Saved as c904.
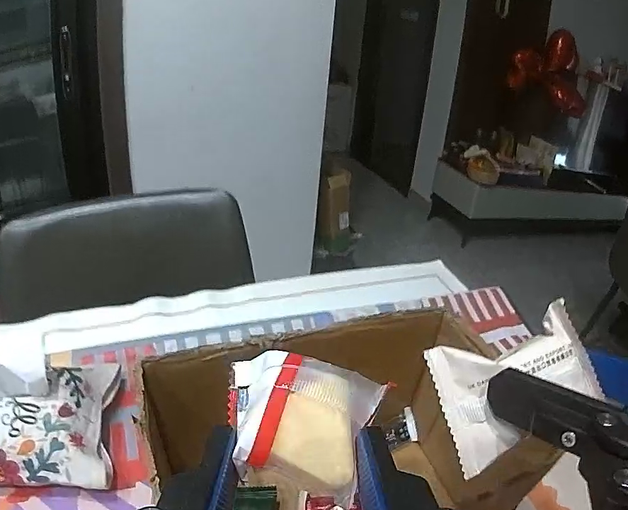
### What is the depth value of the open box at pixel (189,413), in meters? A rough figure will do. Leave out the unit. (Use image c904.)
0.3

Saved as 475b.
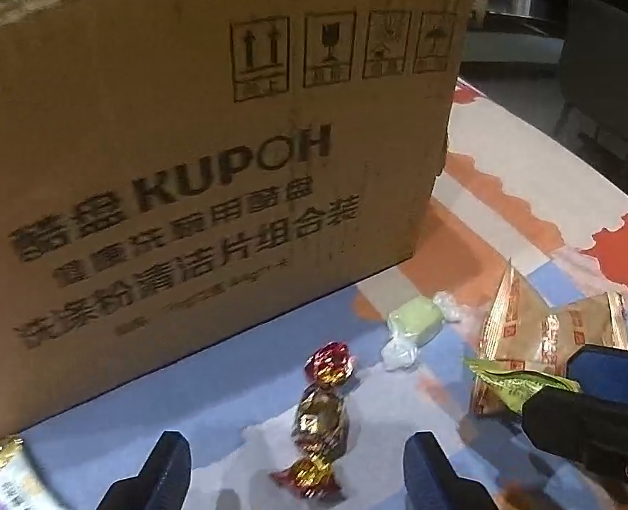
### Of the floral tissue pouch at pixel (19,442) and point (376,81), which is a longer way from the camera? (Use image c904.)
point (376,81)

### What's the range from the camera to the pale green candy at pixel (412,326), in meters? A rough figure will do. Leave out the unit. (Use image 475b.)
0.2

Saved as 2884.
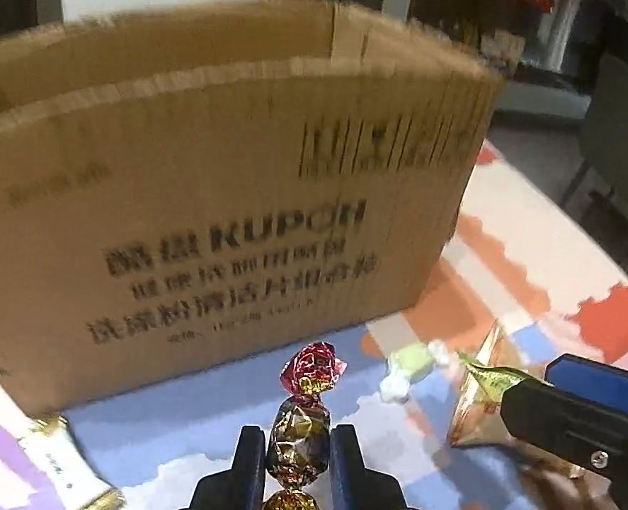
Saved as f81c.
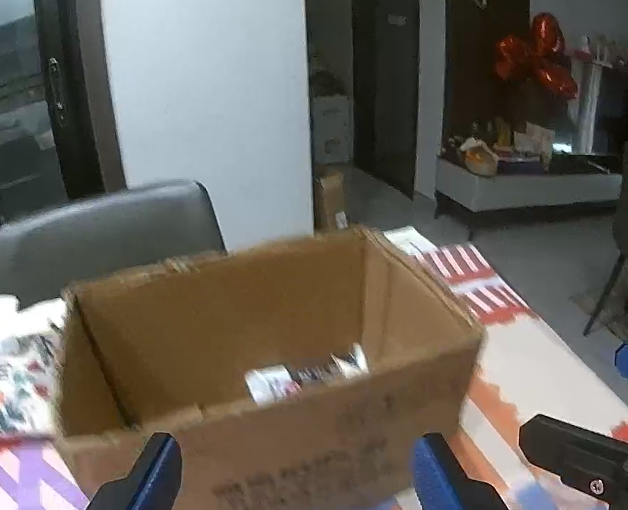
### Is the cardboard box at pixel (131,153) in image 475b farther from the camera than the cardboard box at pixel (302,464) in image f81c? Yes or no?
No.

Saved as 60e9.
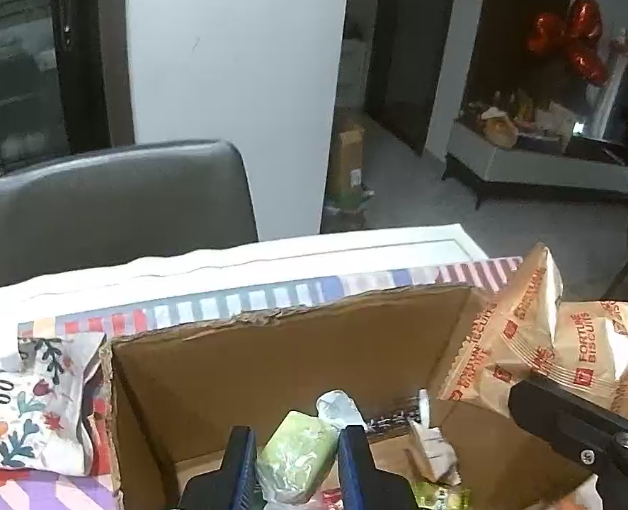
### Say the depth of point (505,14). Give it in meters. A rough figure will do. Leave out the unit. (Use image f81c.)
2.2

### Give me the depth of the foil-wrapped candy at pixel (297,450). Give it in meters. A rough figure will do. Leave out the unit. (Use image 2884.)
0.1

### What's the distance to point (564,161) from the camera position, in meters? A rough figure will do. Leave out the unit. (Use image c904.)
2.7

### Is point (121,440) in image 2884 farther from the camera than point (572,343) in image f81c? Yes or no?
No.

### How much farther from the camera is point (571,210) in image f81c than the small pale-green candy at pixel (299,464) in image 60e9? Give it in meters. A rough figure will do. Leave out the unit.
2.5

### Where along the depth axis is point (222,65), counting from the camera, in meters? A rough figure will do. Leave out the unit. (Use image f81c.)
1.2

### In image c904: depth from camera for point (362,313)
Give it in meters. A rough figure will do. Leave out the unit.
0.5

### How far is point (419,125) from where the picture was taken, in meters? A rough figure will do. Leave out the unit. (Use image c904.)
2.7

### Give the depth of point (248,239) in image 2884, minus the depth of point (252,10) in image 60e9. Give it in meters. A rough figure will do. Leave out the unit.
-0.9

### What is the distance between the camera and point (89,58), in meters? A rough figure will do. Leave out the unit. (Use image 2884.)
0.2

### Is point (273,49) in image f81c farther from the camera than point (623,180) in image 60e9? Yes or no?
No.

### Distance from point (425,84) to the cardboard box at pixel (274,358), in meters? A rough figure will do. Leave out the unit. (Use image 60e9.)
2.8

